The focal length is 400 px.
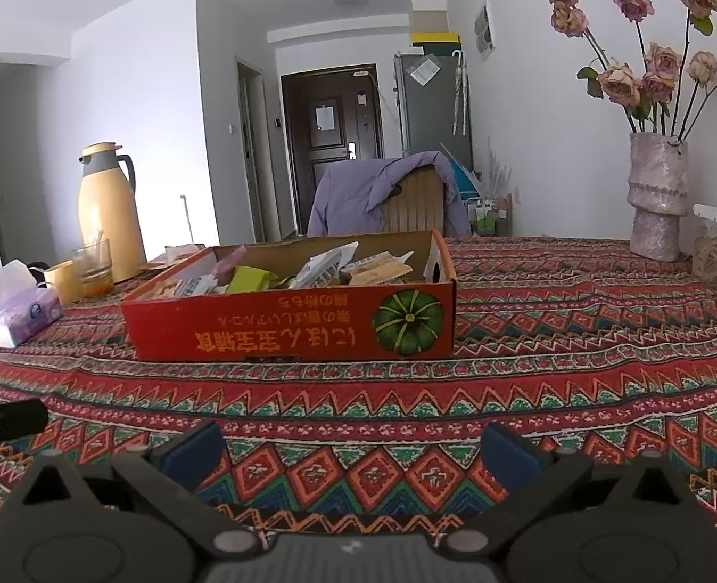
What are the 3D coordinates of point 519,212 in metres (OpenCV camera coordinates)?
(0.832, -0.422, 1.921)

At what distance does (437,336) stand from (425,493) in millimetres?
155

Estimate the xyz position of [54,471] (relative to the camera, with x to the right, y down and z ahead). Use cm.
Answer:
(-6.6, 3.7, 6.0)

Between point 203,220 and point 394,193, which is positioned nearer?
point 394,193

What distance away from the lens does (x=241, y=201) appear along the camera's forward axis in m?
3.416

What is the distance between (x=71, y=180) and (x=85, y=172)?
9.785 ft

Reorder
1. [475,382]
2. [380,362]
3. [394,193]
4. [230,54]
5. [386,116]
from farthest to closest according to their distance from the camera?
1. [386,116]
2. [230,54]
3. [394,193]
4. [380,362]
5. [475,382]

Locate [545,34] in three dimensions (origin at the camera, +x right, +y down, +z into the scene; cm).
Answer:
(72.6, -103.1, 119.1)

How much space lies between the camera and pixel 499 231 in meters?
2.069

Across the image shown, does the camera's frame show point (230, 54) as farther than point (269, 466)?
Yes

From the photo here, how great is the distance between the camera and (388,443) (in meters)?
0.241

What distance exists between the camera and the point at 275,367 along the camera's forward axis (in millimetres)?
347

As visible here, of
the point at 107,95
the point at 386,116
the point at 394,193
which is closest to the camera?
the point at 394,193

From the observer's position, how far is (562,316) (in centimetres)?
39.9

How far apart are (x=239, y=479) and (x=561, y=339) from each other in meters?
0.311

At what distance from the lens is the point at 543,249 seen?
0.665 metres

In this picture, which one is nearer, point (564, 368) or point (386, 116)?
point (564, 368)

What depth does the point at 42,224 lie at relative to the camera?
292.2cm

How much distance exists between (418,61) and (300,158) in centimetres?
233.1

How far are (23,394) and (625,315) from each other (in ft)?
2.300

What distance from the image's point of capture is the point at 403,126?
3.008 meters

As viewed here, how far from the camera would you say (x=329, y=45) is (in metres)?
4.215

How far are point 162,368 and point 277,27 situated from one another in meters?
4.826
